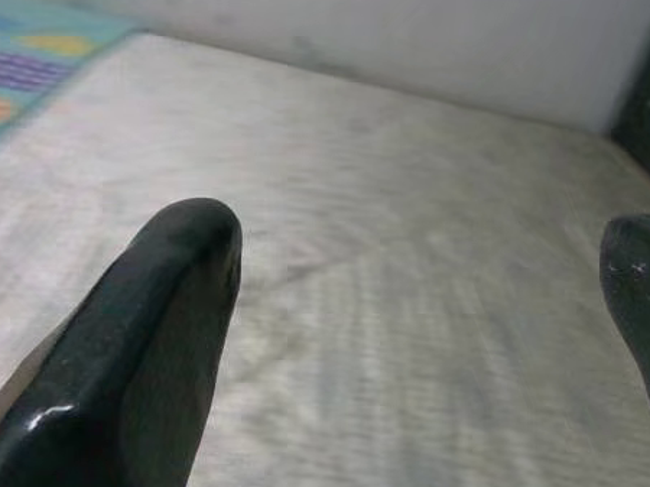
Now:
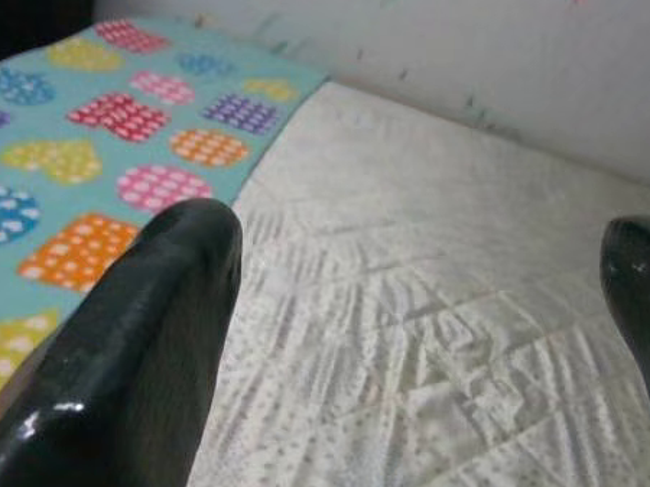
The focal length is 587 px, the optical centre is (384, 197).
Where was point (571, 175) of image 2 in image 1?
[405, 107]
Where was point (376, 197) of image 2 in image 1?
[158, 145]
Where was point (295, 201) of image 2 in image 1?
[51, 158]
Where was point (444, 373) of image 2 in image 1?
hidden
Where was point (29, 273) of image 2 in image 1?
out of view
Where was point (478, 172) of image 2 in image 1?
[296, 112]
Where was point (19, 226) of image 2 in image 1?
out of view
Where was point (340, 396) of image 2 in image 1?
hidden
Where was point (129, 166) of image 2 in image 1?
out of view
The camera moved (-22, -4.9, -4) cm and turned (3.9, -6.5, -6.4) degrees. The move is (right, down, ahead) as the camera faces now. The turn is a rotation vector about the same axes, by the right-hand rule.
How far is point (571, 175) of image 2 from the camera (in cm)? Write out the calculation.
Match in image 1: (405, 107)
Lens distortion: small
Corrected for the turn = (405, 107) rotated by (-3.9, 6.5, 6.4) degrees = (479, 153)
Disparity in x = 479 - 571 = -92 px
Pixels from centre = 479 - 384 = 95 px
Depth = (focal length * move right - pixels from centre * move ahead) / disparity = (587 * (-22) - 95 * (-4)) / (-92) = (-12914 - (-380)) / (-92) = -12534 / (-92) = 136.2 cm
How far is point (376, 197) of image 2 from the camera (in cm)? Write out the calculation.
Match in image 1: (158, 145)
Lens distortion: small
Corrected for the turn = (158, 145) rotated by (-3.9, 6.5, 6.4) degrees = (237, 166)
Disparity in x = 237 - 376 = -139 px
Pixels from centre = 237 - 384 = -147 px
Depth = (focal length * move right - pixels from centre * move ahead) / disparity = (587 * (-22) - (-147) * (-4)) / (-139) = (-12914 - 588) / (-139) = -13502 / (-139) = 97.1 cm
